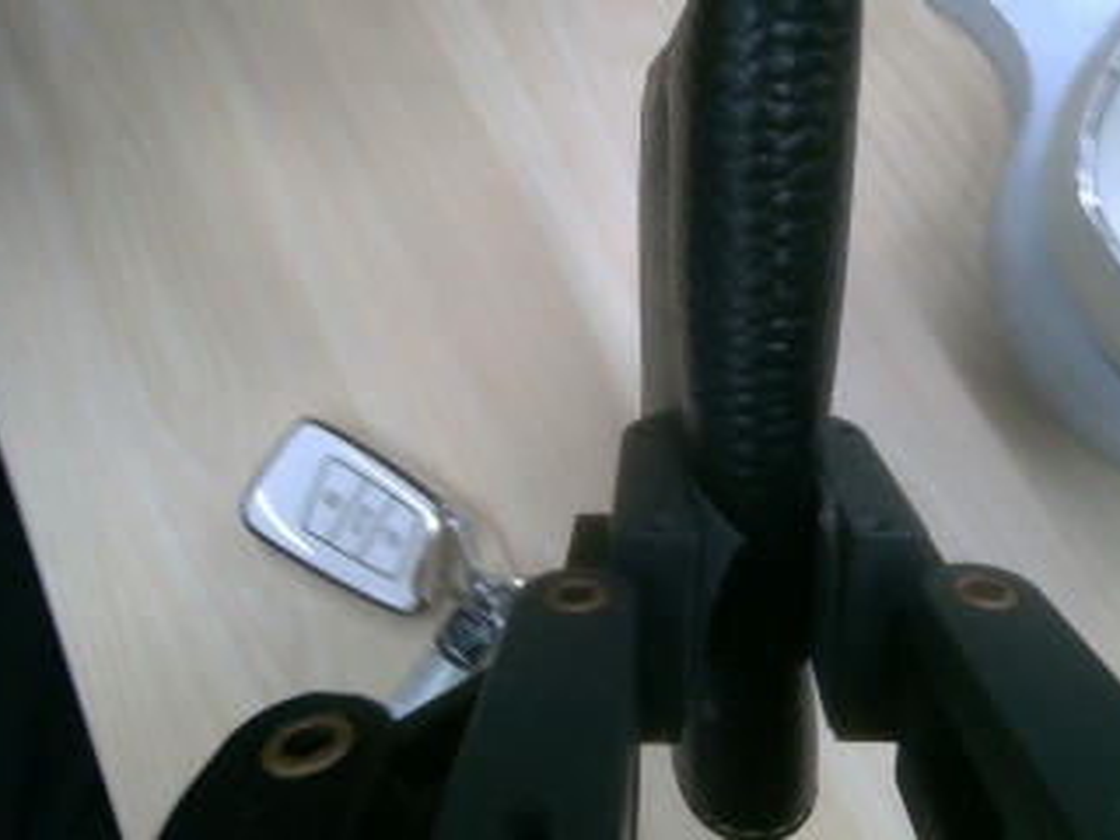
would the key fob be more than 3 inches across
Nope.
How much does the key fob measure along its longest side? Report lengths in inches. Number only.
2.5
